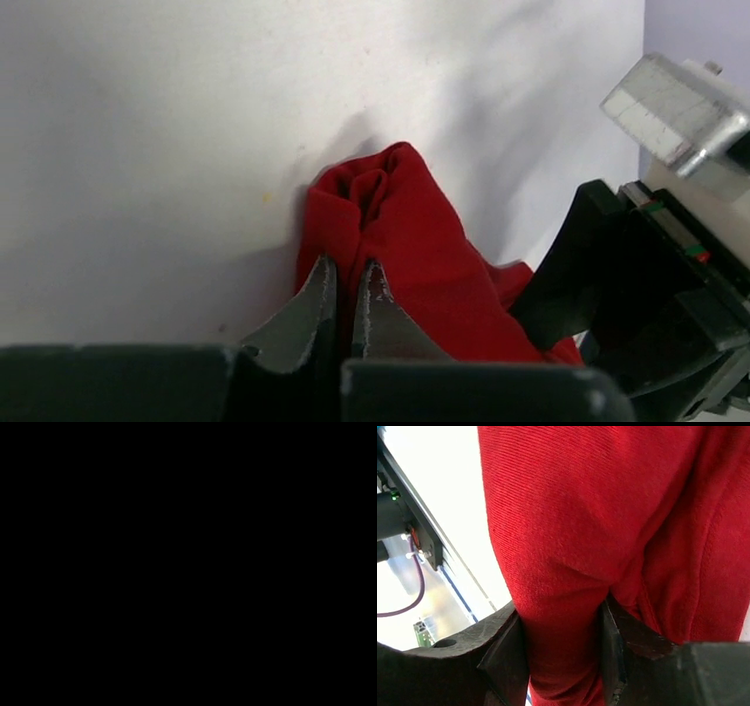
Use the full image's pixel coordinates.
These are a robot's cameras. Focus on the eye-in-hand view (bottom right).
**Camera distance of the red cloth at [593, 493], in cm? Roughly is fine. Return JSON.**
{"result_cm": 8}

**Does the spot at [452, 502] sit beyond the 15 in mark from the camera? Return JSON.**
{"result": false}

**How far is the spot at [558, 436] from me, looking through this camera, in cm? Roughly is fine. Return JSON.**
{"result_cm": 8}

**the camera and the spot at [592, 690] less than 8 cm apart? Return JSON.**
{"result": false}

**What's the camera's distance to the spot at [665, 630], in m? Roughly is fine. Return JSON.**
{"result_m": 0.14}

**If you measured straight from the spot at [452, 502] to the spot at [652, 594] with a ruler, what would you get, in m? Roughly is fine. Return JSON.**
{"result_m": 0.24}

